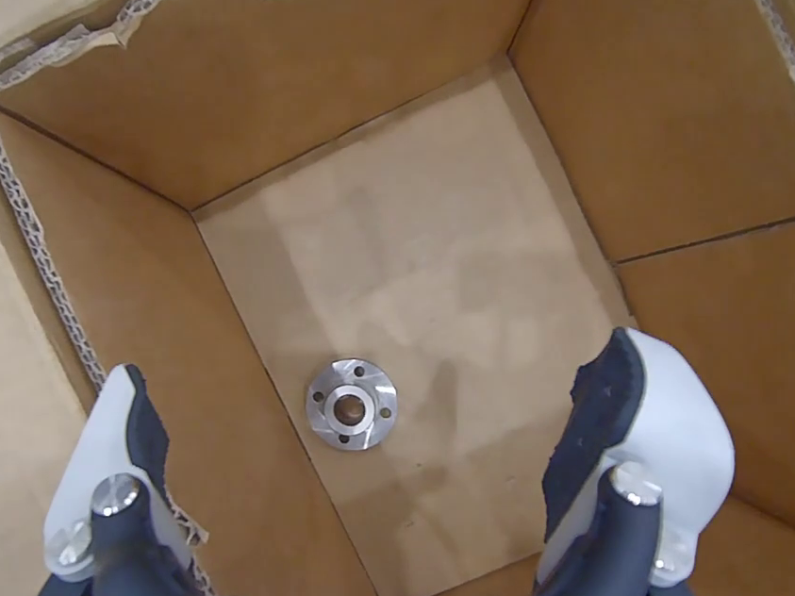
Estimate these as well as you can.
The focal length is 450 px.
Query: How wide is the metal flange where the fingers would close on it? Measure in meters. Round it. Tell me briefly.
Result: 0.06 metres, roughly.
Query: Find the depth of the cardboard box. Measure in meters. Round it. Tell me briefly.
Result: Its depth is about 0.16 metres.
